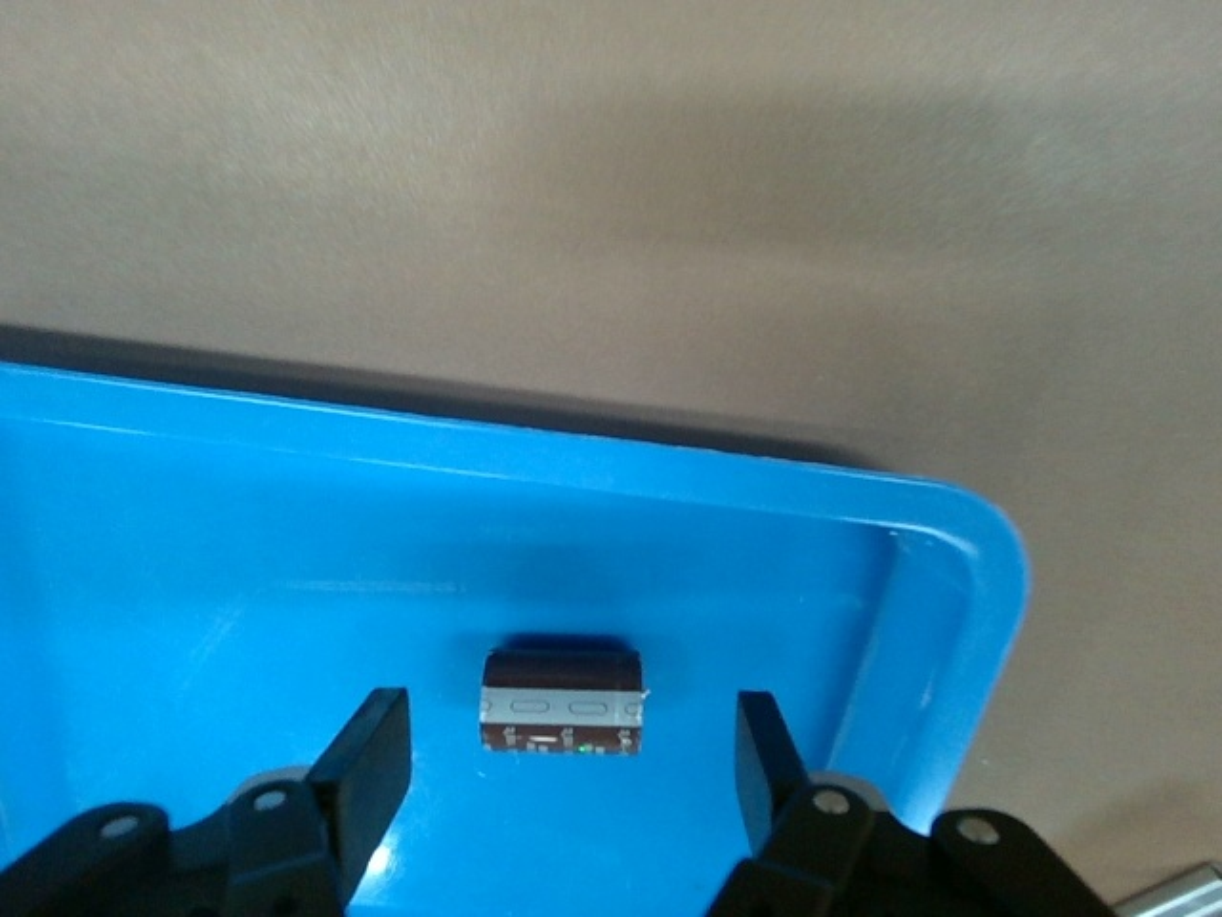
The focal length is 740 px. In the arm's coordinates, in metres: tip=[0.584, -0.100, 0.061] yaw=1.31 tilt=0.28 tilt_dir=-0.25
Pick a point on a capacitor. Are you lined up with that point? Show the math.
Capacitor: pixel (562, 700)
Where the gripper would land: (581, 593)
Offset right in the image ≈ -0.004 m
Offset up in the image ≈ -0.015 m
Image right, in the arm's axes = (cos(yaw), sin(yaw)) = (cos(1.31), sin(1.31)) = (0.258, 0.966)
Image up, in the arm's axes = (-sin(yaw), cos(yaw)) = (-0.966, 0.258)
Move = offset right · image right + offset up · image up = -0.004 · (0.258, 0.966) + (-0.015) · (-0.966, 0.258) = (0.013, -0.008) m
Goal = tip + move = (0.584, -0.100) + (0.013, -0.008) = (0.597, -0.108) m
Distance to move = √(0.013² + (-0.008)²) = 0.015 m
Lined up (within 0.02 m)? 0.015 < 0.02, so yes
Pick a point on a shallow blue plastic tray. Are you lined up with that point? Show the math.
Shallow blue plastic tray: pixel (230, 554)
Where the gripper would land: (581, 593)
Offset right in the image ≈ -0.105 m
Offset up in the image ≈ 0.016 m
Image right, in the arm's axes = (cos(yaw), sin(yaw)) = (cos(1.31), sin(1.31)) = (0.258, 0.966)
Image up, in the arm's axes = (-sin(yaw), cos(yaw)) = (-0.966, 0.258)
Move = offset right · image right + offset up · image up = -0.105 · (0.258, 0.966) + 0.016 · (-0.966, 0.258) = (-0.043, -0.097) m
Goal = tip + move = (0.584, -0.100) + (-0.043, -0.097) = (0.541, -0.197) m
Distance to move = √((-0.043)² + (-0.097)²) = 0.106 m
Lined up (within 0.02 m)? 0.106 ≥ 0.02, so no
